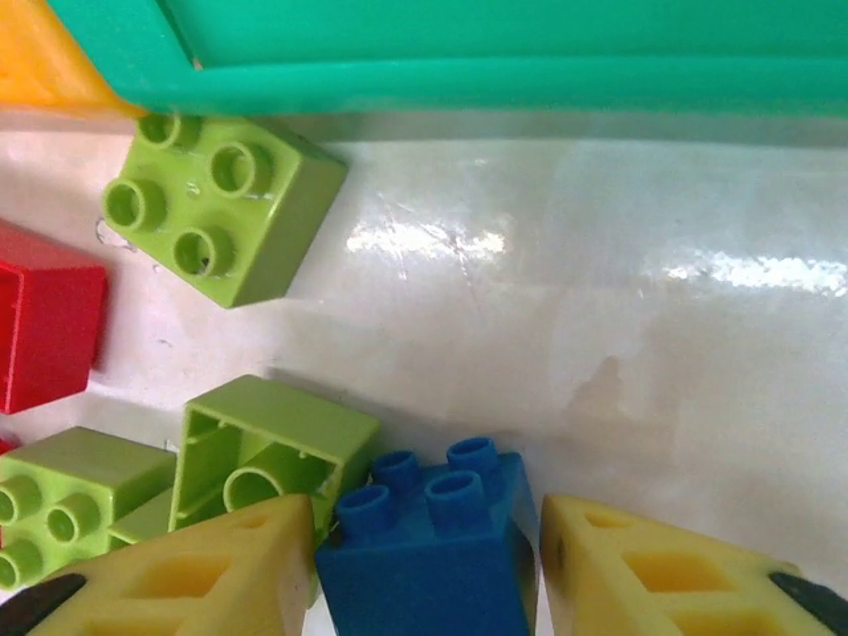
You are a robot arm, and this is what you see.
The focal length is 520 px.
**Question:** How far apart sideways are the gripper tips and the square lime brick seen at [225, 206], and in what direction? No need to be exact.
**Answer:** left: 4 centimetres

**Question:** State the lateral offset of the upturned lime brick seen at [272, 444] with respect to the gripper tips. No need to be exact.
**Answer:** left: 3 centimetres

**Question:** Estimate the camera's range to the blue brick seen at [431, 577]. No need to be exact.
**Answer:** 8 centimetres

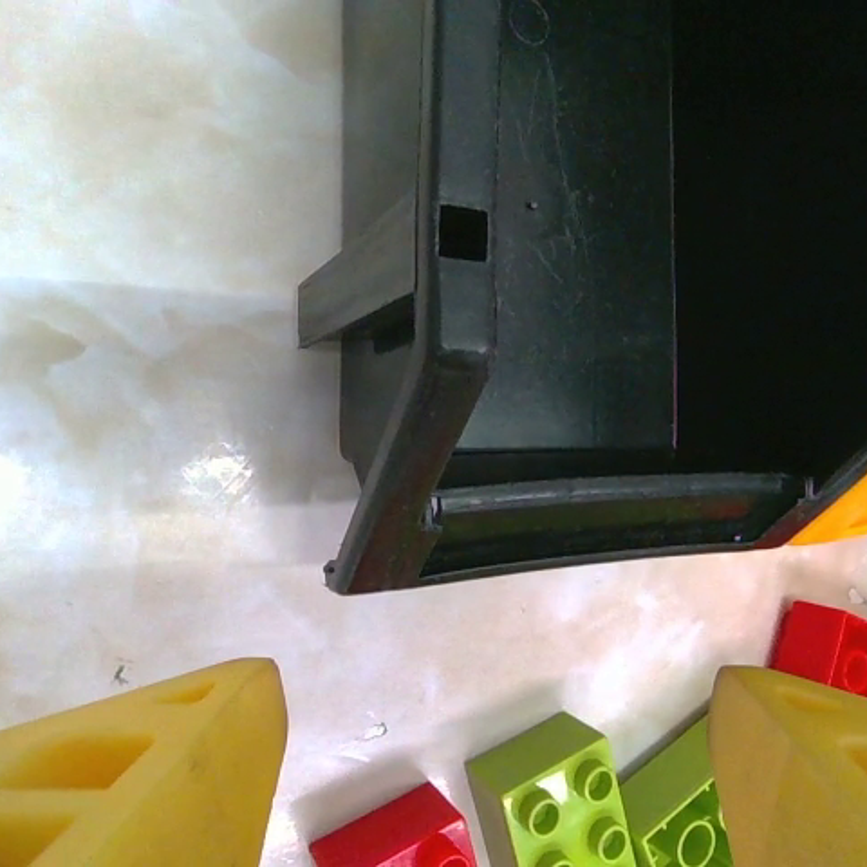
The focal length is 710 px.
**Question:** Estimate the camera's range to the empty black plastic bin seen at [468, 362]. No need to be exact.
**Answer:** 9 centimetres

